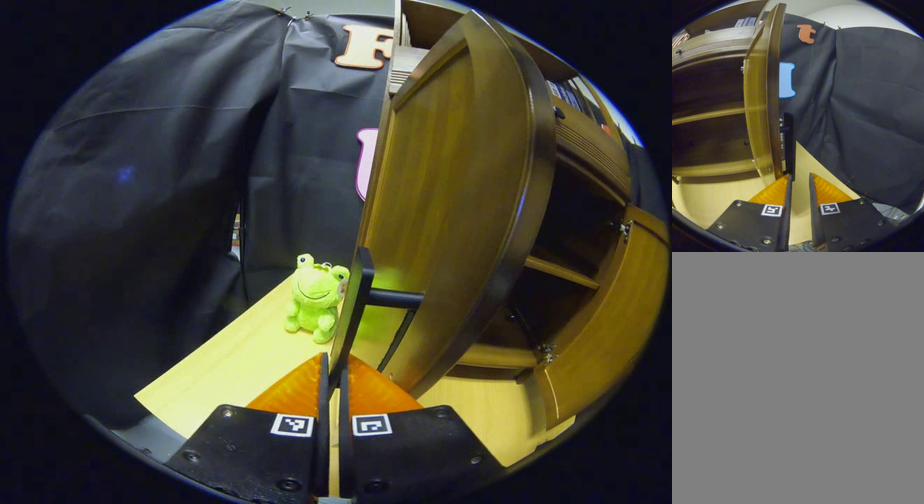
**Question:** Say the depth of the spot at pixel (867,148).
A: 44cm
B: 68cm
C: 106cm
**Answer:** B: 68cm

**Question:** Say the depth of the spot at pixel (819,117).
A: 32cm
B: 97cm
C: 46cm
D: 67cm
**Answer:** B: 97cm

**Question:** Say the depth of the spot at pixel (801,168).
A: 56cm
B: 28cm
**Answer:** A: 56cm

